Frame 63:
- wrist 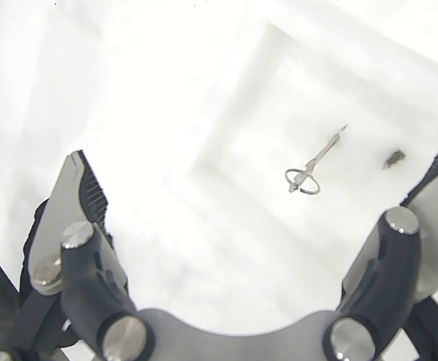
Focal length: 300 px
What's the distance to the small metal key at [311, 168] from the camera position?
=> 21 cm
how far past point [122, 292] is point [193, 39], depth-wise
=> 16 cm
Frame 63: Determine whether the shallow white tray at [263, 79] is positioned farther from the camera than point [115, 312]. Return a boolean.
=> true
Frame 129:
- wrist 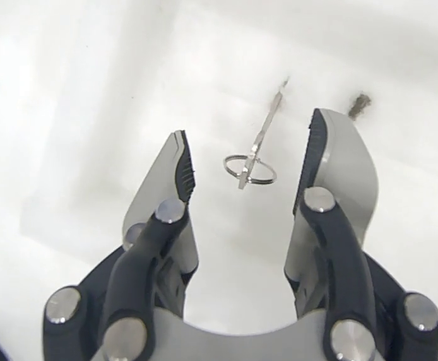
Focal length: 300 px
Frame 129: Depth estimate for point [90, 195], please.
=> 16 cm
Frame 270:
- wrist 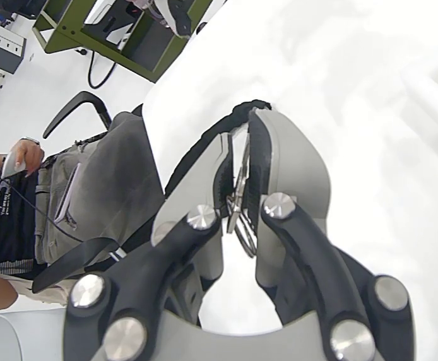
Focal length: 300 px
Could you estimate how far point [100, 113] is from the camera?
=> 104 cm
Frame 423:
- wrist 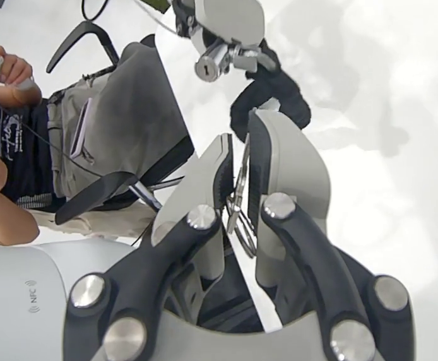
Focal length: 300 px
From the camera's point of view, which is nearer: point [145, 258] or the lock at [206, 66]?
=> point [145, 258]
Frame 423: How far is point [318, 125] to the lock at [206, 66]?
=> 22 cm
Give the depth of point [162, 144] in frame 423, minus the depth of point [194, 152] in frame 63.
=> 55 cm
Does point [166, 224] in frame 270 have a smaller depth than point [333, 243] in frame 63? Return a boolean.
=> true
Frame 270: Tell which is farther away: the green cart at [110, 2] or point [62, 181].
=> the green cart at [110, 2]
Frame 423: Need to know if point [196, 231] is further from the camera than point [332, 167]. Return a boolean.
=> false
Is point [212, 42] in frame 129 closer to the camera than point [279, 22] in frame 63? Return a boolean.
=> true
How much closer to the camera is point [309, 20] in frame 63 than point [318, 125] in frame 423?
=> 22 cm
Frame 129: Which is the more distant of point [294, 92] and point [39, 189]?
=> point [39, 189]
